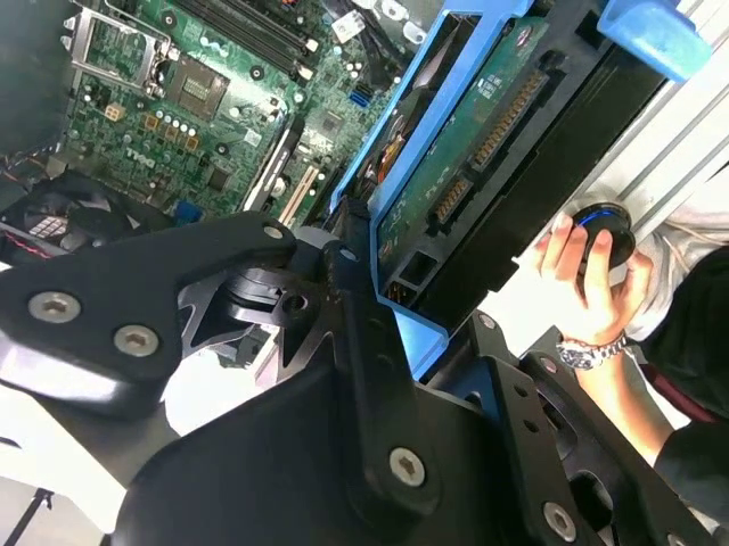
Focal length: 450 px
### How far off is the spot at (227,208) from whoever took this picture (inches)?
Around 17.2in.

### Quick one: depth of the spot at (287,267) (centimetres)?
I'd estimate 11.3cm.

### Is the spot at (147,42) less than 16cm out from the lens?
no

